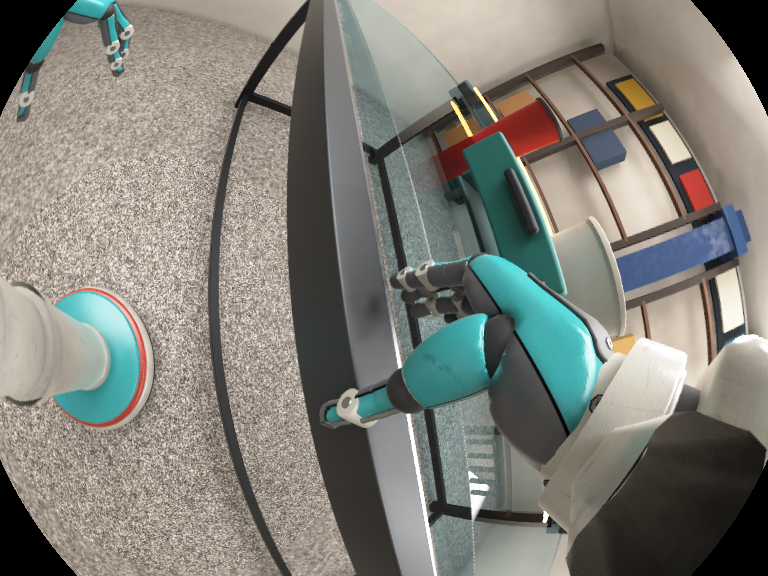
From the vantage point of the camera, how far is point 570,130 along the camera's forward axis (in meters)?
1.435

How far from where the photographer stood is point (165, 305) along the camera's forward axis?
61.0 centimetres

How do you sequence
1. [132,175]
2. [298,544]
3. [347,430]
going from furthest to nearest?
1. [298,544]
2. [132,175]
3. [347,430]

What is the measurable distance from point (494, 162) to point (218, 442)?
0.980 meters

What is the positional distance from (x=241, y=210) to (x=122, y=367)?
29.62 inches

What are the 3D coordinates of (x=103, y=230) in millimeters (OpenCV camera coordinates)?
(-945, -194, 456)

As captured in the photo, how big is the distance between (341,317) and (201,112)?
1398mm

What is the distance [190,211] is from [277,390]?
2.482 ft

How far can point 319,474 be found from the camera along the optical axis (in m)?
0.819

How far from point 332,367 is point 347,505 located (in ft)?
0.329

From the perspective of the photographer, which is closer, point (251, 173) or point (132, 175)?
point (132, 175)

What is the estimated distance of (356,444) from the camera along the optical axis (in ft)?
0.388

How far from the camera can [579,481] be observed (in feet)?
0.059

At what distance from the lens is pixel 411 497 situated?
4.71 inches

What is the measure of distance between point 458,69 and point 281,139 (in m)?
2.008

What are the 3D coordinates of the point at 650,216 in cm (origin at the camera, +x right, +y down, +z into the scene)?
(220.1, -59.0, 119.4)

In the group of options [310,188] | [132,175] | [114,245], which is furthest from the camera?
[132,175]

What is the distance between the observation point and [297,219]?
170mm

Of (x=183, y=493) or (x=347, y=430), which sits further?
(x=183, y=493)

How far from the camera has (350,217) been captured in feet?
0.493

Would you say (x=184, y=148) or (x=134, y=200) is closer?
(x=134, y=200)

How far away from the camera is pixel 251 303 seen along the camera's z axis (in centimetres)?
85.6

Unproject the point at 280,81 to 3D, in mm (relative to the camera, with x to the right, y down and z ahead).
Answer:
(-711, -1419, 1231)
